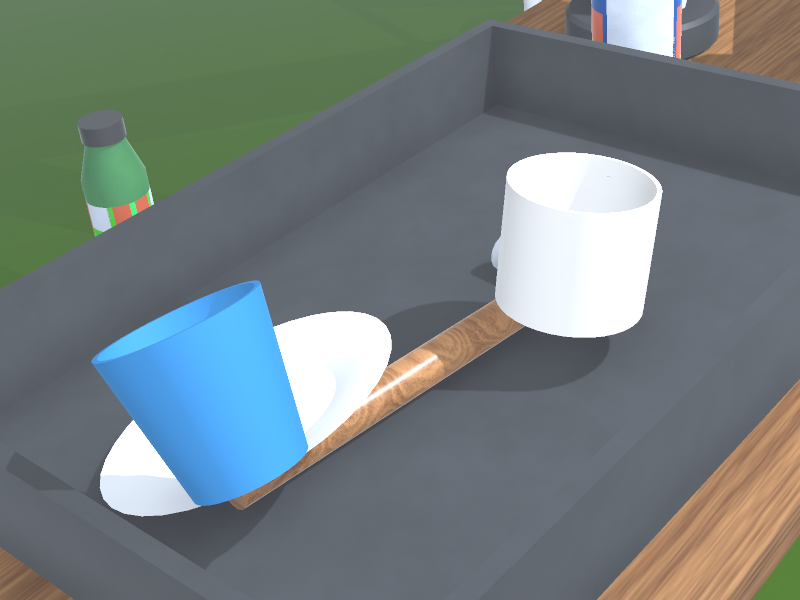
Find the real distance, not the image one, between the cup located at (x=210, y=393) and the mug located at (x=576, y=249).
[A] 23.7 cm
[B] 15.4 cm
A

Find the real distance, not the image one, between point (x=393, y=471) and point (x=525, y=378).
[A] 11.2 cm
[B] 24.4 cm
A

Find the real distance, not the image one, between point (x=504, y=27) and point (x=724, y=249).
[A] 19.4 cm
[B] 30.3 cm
B

